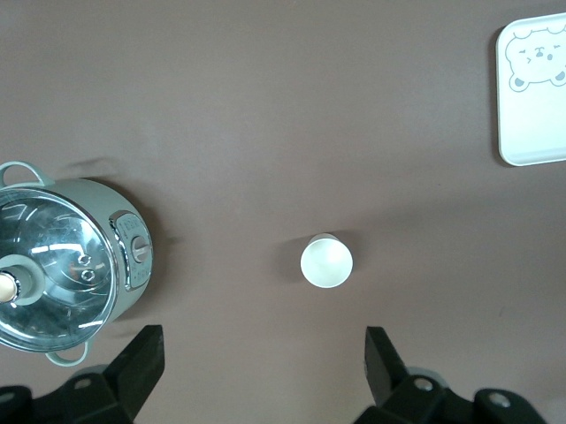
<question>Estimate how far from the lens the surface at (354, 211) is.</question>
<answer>Maybe 58.2 centimeters.</answer>
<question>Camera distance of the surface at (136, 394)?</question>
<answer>That's 12.5 centimeters.</answer>
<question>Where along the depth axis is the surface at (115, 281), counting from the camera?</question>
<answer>Close to 47.7 centimeters.</answer>
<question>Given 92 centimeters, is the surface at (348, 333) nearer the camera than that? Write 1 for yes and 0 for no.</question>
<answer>1</answer>
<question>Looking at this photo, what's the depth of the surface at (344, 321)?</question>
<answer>About 61.6 centimeters from the camera.</answer>
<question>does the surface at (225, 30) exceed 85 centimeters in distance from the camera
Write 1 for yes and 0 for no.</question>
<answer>0</answer>
